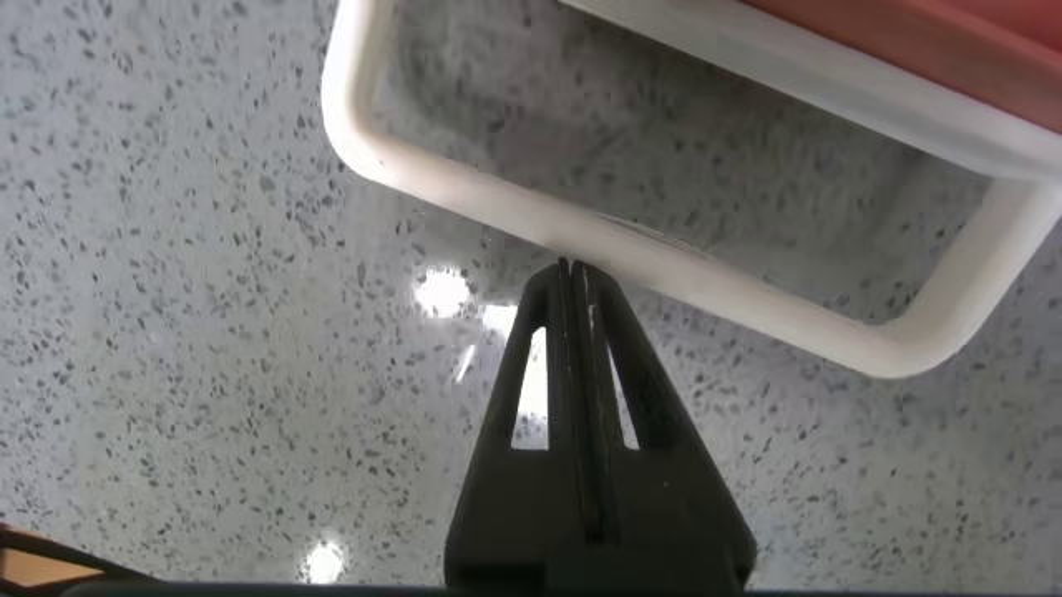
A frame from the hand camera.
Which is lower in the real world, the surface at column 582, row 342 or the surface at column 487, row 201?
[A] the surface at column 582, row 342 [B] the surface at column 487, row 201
B
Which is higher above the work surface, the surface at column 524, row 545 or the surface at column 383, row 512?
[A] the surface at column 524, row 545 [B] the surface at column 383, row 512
A
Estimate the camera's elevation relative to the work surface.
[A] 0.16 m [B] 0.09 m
A
